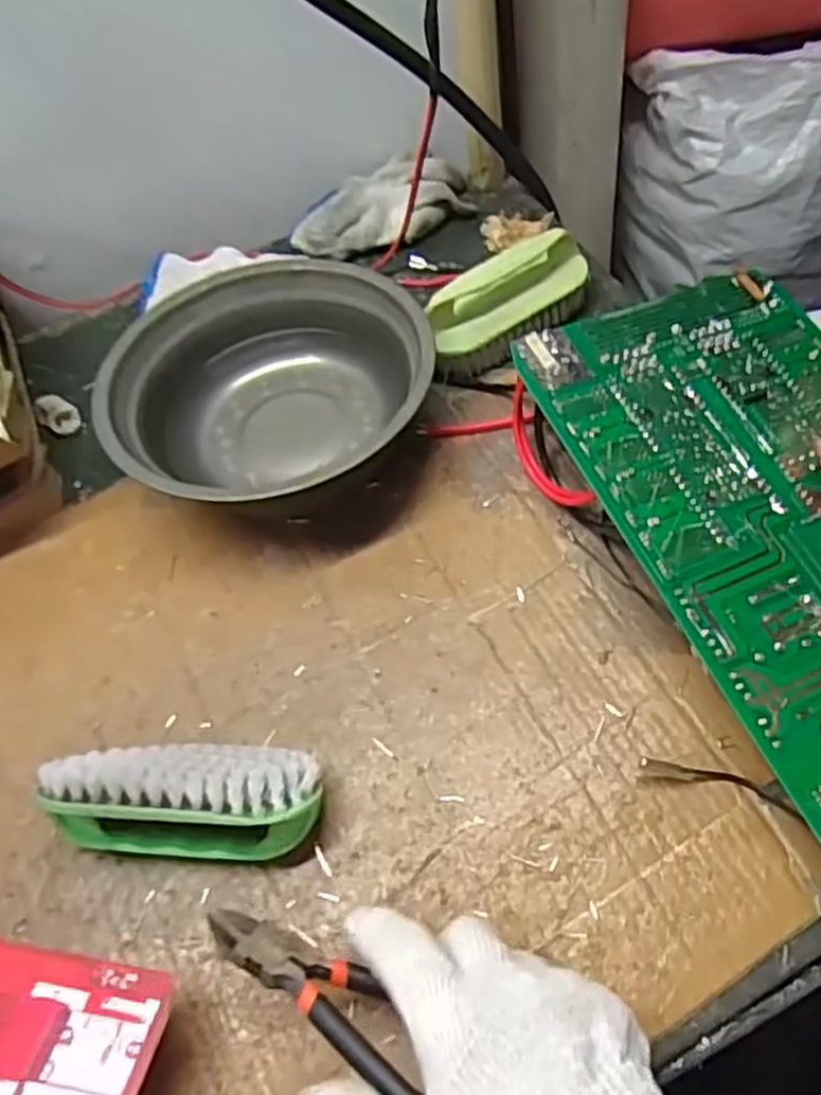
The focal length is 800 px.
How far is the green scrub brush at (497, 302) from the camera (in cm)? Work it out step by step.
Edges: (435, 350), (584, 256)
True size parallel to the image plane ≈ 11.8 cm
Size in the image = √((584 − 435)² + (350 − 256)²) = 176 px
Distance from the camera = focal length × true size ÷ size in the image = 800 × 11.8 ÷ 176 = 53.6 cm
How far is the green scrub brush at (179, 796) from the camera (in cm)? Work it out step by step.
Edges: (37, 794), (323, 808)
True size parallel to the image plane ≈ 13.2 cm
Size in the image = √((323 − 37)² + (808 − 794)²) = 286 px
Distance from the camera = focal length × true size ÷ size in the image = 800 × 13.2 ÷ 286 = 36.9 cm
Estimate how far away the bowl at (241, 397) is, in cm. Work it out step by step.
Edges: (94, 378), (433, 378)
True size parallel to the image plane ≈ 20.9 cm
Size in the image = 433 − 94 = 339 px
Distance from the camera = focal length × true size ÷ size in the image = 800 × 20.9 ÷ 339 = 49.3 cm
